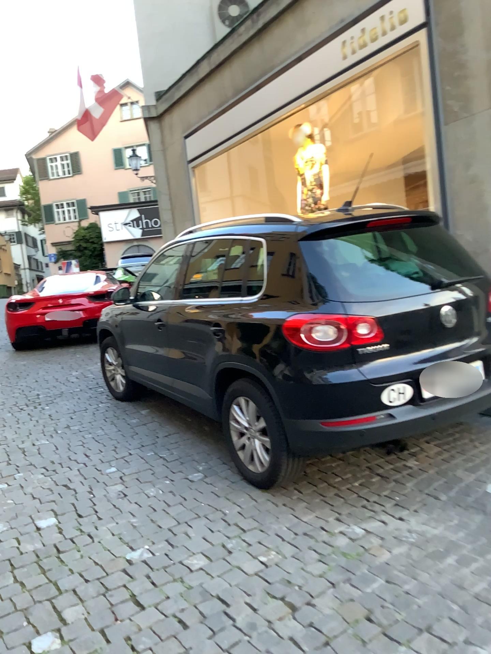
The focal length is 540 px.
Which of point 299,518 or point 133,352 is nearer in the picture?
point 299,518

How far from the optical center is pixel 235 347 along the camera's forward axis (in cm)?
332

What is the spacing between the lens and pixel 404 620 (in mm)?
2045

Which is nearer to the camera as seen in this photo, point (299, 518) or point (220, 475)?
point (299, 518)

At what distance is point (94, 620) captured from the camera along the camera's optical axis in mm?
2141

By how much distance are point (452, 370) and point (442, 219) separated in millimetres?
1767

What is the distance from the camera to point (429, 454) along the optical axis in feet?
11.7

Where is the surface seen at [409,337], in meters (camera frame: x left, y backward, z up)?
(-0.89, -2.92, -0.09)

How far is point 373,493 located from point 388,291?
3.81ft

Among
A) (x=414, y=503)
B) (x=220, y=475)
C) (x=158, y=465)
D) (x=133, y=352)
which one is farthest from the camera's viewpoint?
(x=133, y=352)

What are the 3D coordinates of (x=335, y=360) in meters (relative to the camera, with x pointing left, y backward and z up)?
(-0.48, -2.85, -0.21)

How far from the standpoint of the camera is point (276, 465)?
3189mm

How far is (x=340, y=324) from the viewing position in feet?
9.41

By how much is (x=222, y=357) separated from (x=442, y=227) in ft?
7.07

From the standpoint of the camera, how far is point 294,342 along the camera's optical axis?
2.87 metres

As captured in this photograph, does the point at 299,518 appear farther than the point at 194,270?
No

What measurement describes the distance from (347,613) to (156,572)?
0.88 metres

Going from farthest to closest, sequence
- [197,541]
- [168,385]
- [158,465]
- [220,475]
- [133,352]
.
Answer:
1. [133,352]
2. [168,385]
3. [158,465]
4. [220,475]
5. [197,541]

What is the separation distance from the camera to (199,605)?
7.25 feet

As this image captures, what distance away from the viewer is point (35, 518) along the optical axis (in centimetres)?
304

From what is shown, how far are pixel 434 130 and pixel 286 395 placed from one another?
259cm

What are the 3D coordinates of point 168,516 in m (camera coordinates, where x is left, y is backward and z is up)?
(0.42, -3.00, -1.09)

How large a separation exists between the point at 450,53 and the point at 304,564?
12.0 feet
